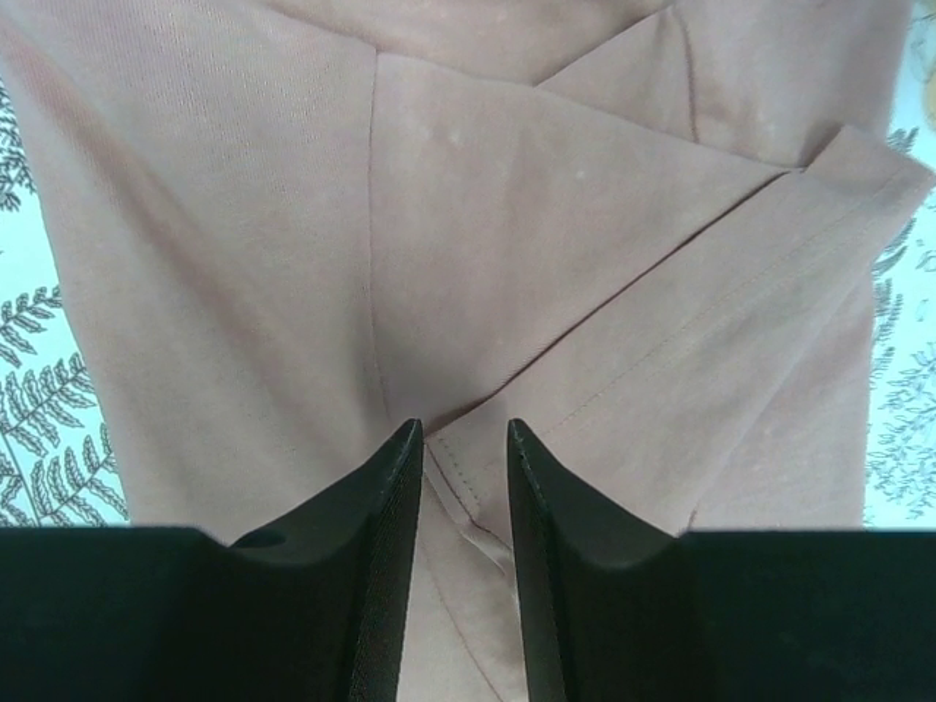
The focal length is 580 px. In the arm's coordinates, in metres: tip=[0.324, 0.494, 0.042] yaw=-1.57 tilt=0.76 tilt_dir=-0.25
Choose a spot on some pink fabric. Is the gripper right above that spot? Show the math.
Pink fabric: at (600, 220)
Spot straight below the gripper: (451, 417)
Offset right in the image ~ 0.042 m
Offset up in the image ~ 0.055 m
Image right, in the arm's axes = (cos(yaw), sin(yaw)) = (cos(-1.57), sin(-1.57)) = (0.001, -1.000)
Image up, in the arm's axes = (-sin(yaw), cos(yaw)) = (1.000, 0.001)
Move = offset right * image right + offset up * image up = 0.042 * (0.001, -1.000) + 0.055 * (1.000, 0.001) = (0.055, -0.042) m
Target = tip + move = (0.324, 0.494) + (0.055, -0.042) = (0.379, 0.452) m
Distance to move = sqrt(0.055**2 + (-0.042)**2) = 0.069 m
Lined up (within 0.02 m)? 0.069 >= 0.02, so no
